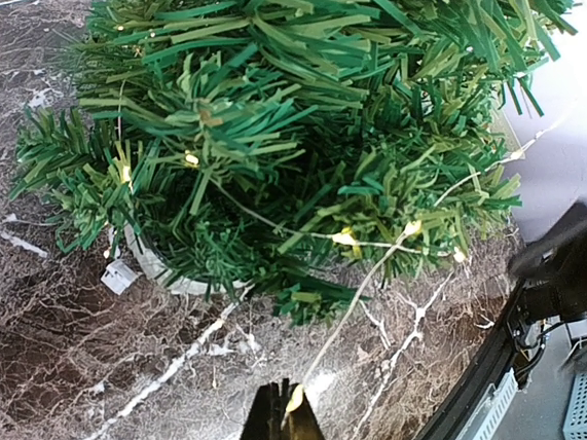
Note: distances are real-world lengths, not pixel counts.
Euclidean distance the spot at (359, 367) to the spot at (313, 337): 6.1 cm
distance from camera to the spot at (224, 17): 5.9 cm
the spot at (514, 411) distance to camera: 43.0 cm
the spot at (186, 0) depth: 6.3 cm
